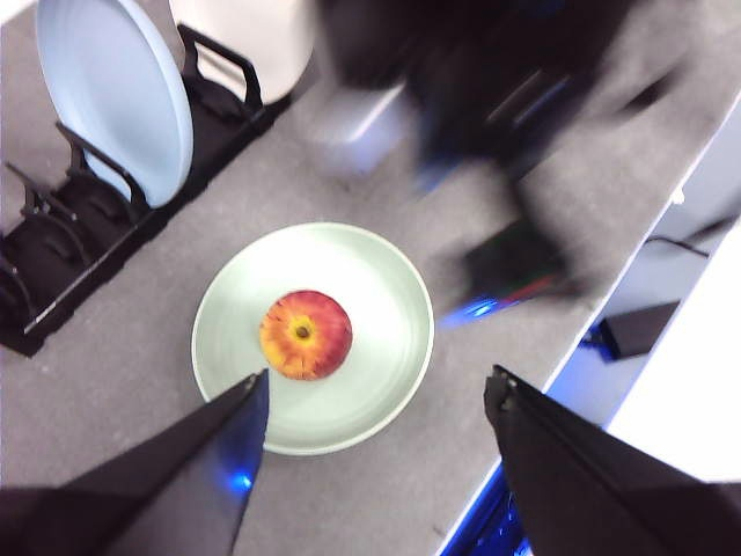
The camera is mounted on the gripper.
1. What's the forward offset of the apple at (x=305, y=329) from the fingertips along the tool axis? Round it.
about 23 centimeters
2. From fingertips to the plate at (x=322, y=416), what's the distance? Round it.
about 30 centimeters
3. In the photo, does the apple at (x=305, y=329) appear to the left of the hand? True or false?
true
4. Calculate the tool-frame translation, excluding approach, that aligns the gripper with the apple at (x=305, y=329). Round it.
left: 5 centimeters, down: 10 centimeters
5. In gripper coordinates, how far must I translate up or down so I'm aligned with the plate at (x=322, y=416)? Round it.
down: 18 centimeters
